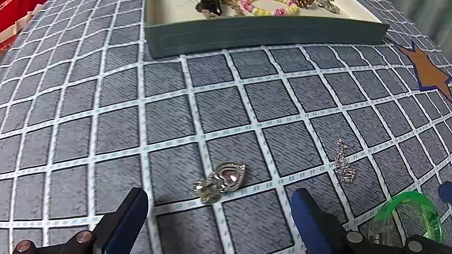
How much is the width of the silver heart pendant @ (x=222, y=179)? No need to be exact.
16 millimeters, roughly.
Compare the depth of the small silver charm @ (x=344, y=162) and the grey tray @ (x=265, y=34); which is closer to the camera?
The small silver charm.
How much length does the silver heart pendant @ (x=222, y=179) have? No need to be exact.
Roughly 35 millimeters at its longest.
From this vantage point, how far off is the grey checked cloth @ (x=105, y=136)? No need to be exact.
Somewhere near 152 millimeters.
